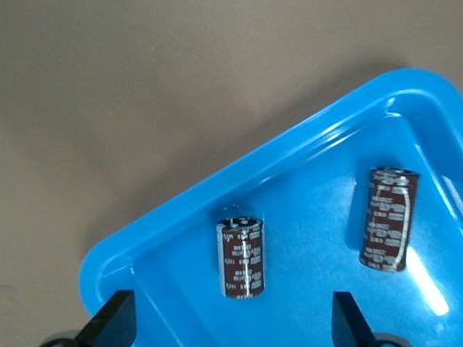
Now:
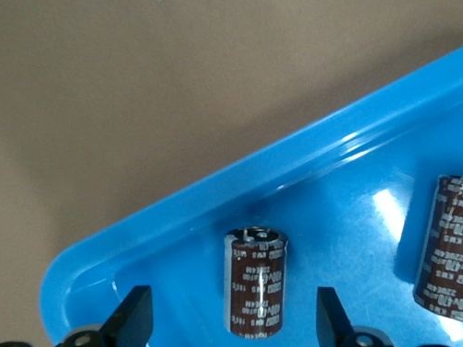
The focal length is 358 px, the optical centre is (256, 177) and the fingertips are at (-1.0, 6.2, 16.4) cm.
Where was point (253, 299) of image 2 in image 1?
[240, 269]
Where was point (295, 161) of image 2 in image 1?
[266, 164]
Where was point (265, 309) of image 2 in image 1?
[250, 276]
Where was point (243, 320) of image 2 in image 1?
[234, 285]
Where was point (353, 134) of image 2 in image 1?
[307, 142]
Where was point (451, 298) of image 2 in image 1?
[382, 256]
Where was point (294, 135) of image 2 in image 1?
[262, 147]
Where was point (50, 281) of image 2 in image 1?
[85, 270]
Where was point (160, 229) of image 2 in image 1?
[168, 223]
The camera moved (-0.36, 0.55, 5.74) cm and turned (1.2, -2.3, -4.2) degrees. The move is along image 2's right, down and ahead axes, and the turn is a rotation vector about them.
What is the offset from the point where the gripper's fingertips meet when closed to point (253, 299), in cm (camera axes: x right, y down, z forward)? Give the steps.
Match in image 1: (240, 269)
Lens distortion: small
Without the rotation = (240, 269) rotated by (-1.2, 2.3, 4.2) degrees = (247, 276)
Shift in y = 276 - 299 = -23 px
Pixels from centre = 276 - 177 = 99 px
Depth = (focal length * move down - pixels from centre * move ahead) / shift = (358 * 0.55 - 99 * 5.74) / (-23) = (196.9 - 568.26) / (-23) = -371.36 / (-23) = 16.1 cm
Right of the camera = (x - centre x) * depth / focal length = (253 - 256) * 16.1 / 358 = -0.1 cm
Down from the camera = (y - centre y) * depth / focal length = (299 - 177) * 16.1 / 358 = 5.5 cm
From the fingertips = (right, down, depth) - fingertips = (-0.1, 5.5, 16.1) - (-1.0, 6.2, 16.4) = (0.9, -0.7, -0.3) cm
Between the fingers? yes
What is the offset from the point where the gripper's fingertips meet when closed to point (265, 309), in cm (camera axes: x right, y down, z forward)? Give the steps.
Match in image 1: (250, 276)
Lens distortion: small
Without the rotation = (250, 276) rotated by (-1.2, 2.3, 4.2) degrees = (257, 284)
Shift in y = 284 - 309 = -25 px
Pixels from centre = 284 - 177 = 107 px
Depth = (focal length * move down - pixels from centre * move ahead) / shift = (358 * 0.55 - 107 * 5.74) / (-25) = (196.9 - 614.18) / (-25) = -417.28 / (-25) = 16.7 cm
Right of the camera = (x - centre x) * depth / focal length = (265 - 256) * 16.7 / 358 = 0.4 cm
Down from the camera = (y - centre y) * depth / focal length = (309 - 177) * 16.7 / 358 = 6.2 cm
From the fingertips = (right, down, depth) - fingertips = (0.4, 6.2, 16.7) - (-1.0, 6.2, 16.4) = (1.4, 0.0, 0.3) cm
Between the fingers? yes
